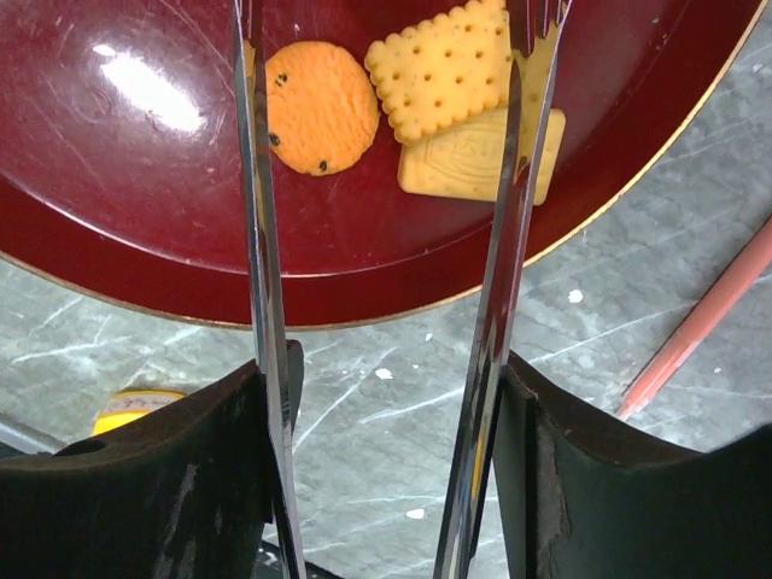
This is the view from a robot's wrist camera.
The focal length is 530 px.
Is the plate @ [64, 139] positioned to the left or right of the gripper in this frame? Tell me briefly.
Left, no doubt.

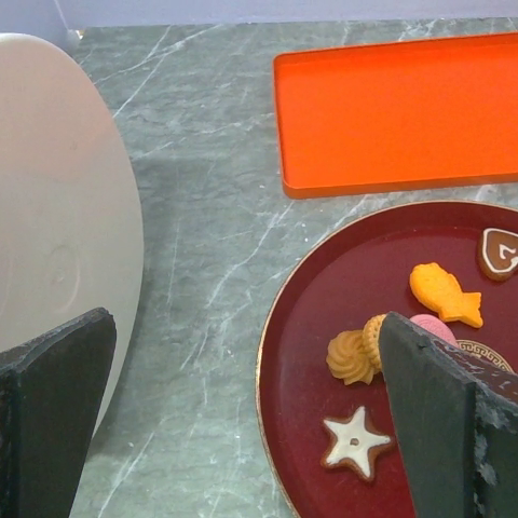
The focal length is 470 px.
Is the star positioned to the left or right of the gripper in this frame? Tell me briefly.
Right, no doubt.

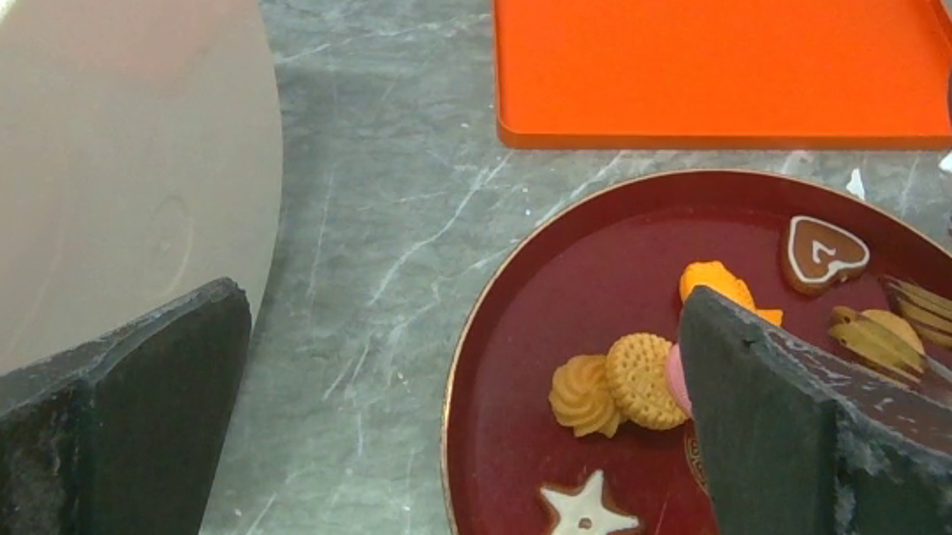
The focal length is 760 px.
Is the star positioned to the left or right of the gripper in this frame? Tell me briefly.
Right, no doubt.

